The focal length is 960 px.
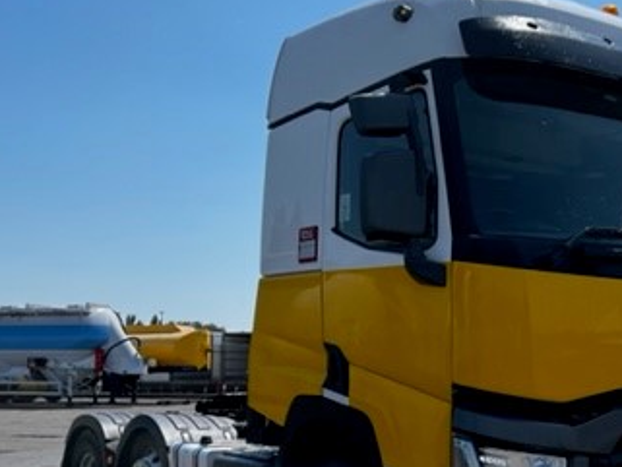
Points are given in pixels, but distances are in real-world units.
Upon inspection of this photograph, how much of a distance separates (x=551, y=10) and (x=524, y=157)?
893 mm

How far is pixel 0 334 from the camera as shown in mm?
37524

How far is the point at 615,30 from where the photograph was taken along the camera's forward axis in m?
5.24

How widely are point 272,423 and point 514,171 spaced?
229 centimetres

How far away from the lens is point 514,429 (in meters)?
4.09

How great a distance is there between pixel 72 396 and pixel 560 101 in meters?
34.2

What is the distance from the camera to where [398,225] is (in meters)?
4.60

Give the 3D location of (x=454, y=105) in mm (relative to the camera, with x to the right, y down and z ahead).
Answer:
(696, -619, 4666)

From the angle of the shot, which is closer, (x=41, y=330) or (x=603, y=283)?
(x=603, y=283)

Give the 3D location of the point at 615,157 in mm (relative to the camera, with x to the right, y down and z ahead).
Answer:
(1612, -408, 4995)

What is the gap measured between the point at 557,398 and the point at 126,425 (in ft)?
16.7

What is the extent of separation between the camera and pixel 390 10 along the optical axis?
534 centimetres

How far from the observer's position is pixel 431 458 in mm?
4367

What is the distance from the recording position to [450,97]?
15.4 feet

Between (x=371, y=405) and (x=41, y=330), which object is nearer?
(x=371, y=405)

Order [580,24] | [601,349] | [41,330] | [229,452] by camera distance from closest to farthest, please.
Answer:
1. [601,349]
2. [580,24]
3. [229,452]
4. [41,330]

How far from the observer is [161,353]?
3314 centimetres

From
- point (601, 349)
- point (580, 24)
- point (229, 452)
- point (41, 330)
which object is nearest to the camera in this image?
point (601, 349)

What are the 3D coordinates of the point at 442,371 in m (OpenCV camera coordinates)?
(0.61, 0.64, 4.38)

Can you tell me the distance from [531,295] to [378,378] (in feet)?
3.36

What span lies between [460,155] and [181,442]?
387cm

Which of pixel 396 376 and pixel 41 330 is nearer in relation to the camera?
pixel 396 376

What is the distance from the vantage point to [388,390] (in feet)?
15.6
